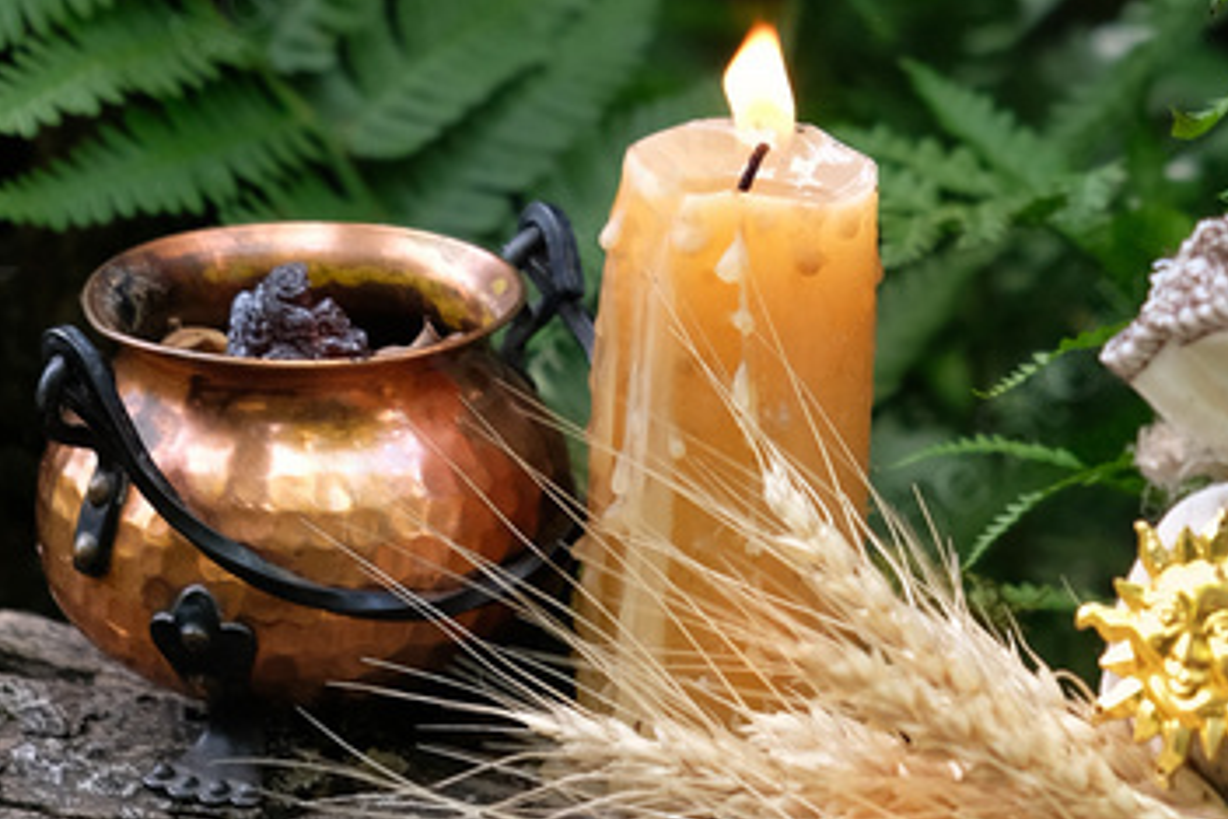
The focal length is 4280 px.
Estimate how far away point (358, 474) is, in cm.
84.0
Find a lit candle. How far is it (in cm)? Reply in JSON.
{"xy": [718, 390], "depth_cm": 83.9}
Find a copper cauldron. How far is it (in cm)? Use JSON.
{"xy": [302, 463], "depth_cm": 84.0}
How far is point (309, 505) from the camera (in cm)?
83.8
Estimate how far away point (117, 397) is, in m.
0.834
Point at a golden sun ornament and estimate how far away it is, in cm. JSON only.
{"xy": [1194, 645], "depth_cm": 78.4}
